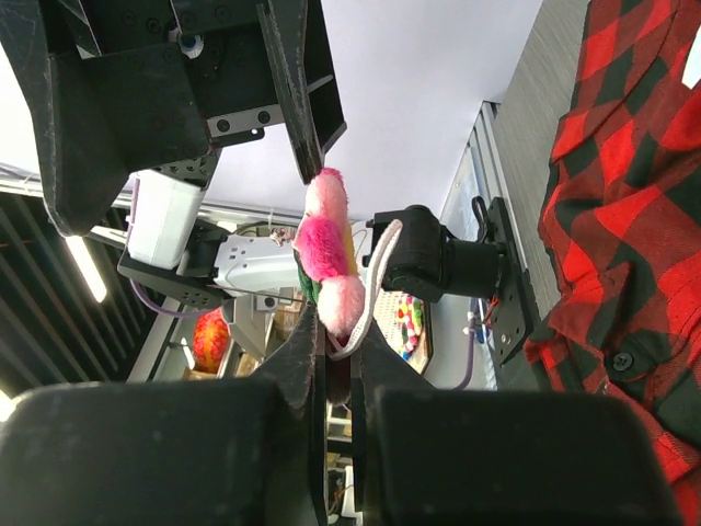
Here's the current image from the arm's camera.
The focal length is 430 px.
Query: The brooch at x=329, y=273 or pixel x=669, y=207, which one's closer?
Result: Pretty sure it's the brooch at x=329, y=273.
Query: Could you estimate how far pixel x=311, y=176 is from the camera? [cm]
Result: 14.7 cm from the camera.
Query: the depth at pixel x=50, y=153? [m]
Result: 0.130 m, roughly.
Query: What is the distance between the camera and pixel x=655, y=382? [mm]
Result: Estimated at 232 mm.
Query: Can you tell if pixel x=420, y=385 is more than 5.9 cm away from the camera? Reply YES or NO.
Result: YES
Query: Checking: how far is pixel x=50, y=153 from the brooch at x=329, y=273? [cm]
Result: About 9.5 cm, straight-line.
